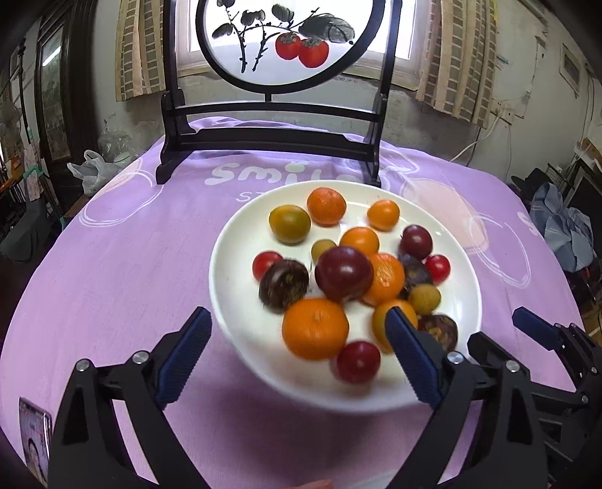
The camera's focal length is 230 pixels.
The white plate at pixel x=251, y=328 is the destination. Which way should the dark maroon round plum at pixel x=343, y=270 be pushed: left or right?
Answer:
left
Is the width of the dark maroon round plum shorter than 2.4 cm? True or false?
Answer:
false
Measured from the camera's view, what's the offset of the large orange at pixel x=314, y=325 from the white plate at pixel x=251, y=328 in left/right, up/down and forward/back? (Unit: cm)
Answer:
4.5 cm right; 1.3 cm up; 2.7 cm back
